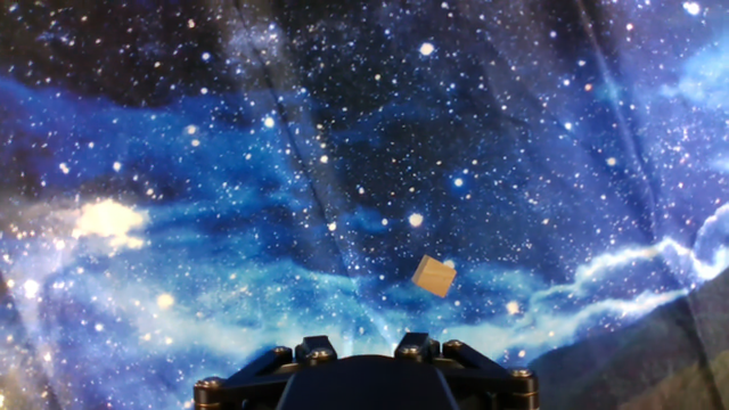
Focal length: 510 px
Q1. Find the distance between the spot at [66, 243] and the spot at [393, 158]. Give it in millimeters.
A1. Approximately 216 millimeters

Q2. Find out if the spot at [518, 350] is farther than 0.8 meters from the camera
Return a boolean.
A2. False

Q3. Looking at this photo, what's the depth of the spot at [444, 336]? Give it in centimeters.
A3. Approximately 34.3 centimeters

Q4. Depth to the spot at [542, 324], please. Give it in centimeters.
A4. Approximately 34.7 centimeters

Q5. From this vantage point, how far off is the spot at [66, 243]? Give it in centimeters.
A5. Approximately 32.8 centimeters

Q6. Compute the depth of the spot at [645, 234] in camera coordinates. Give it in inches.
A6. Approximately 13.7 inches

